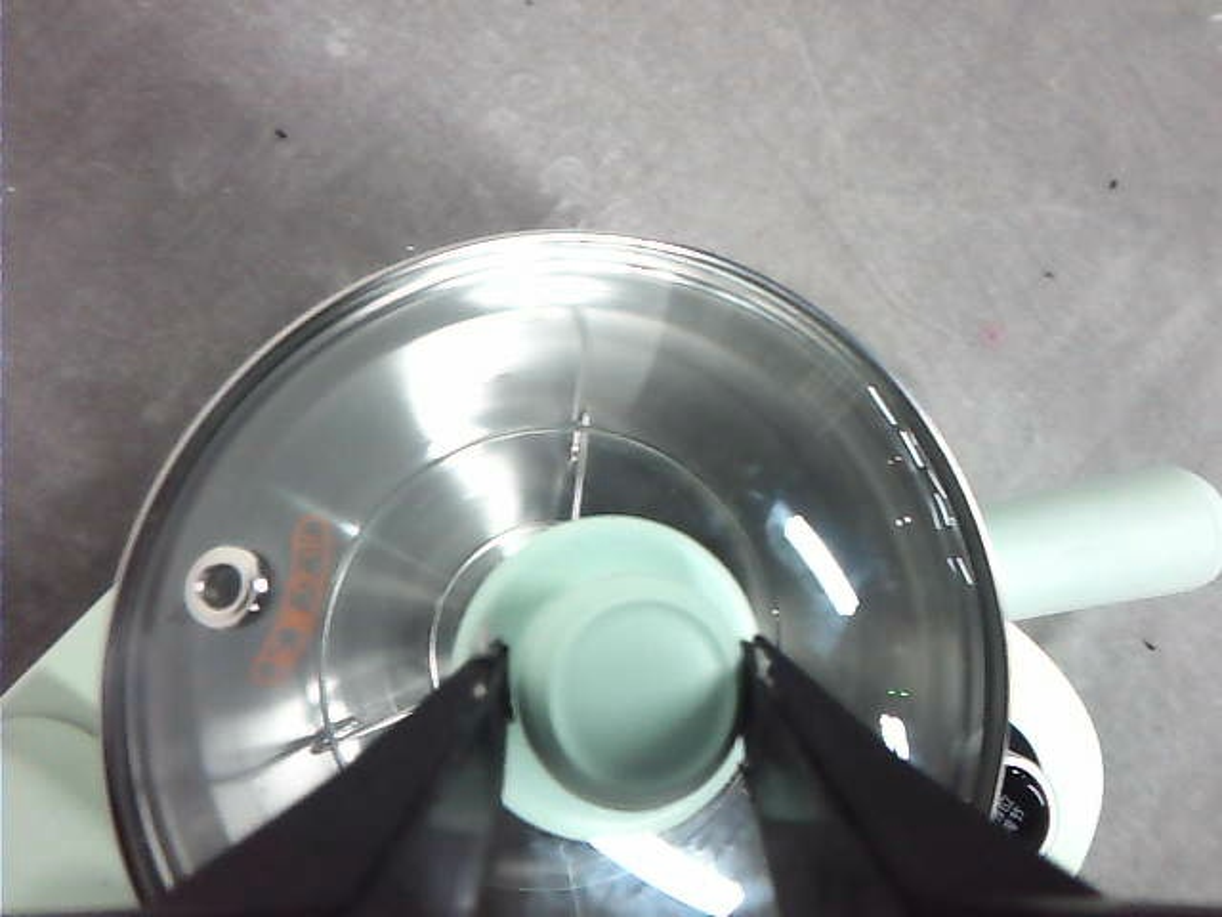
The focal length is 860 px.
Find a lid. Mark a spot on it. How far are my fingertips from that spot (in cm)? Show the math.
Where the fingertips would meet: at (632, 667), depth ≈ 12.3 cm
Lid: at (499, 390), depth ≈ 17.0 cm
Forward = object depth − fingertip depth = 17.0 − 12.3 = 4.7 cm
Right of the fingertips ≈ -2.6 cm
Down from the fingertips ≈ -4.3 cm
Total distance = √(forward² + right² + down²) = √(4.7² + (-2.6)² + (-4.3)²) = 6.9 cm
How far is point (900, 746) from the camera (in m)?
0.169
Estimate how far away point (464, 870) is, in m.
0.100
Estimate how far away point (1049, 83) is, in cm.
35.8
